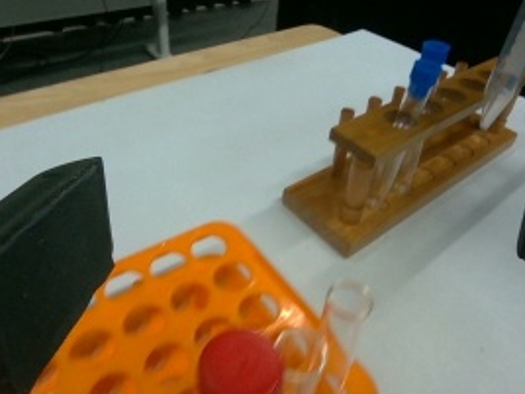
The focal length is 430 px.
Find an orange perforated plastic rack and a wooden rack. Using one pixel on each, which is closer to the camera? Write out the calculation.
Orange perforated plastic rack: at (196, 287), depth ≈ 20.2 cm
Wooden rack: at (328, 198), depth ≈ 30.7 cm
Compare the depths: 20.2 < 30.7
Closer: orange perforated plastic rack
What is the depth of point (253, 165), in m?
0.358
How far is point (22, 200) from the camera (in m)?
0.067
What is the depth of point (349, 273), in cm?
27.5
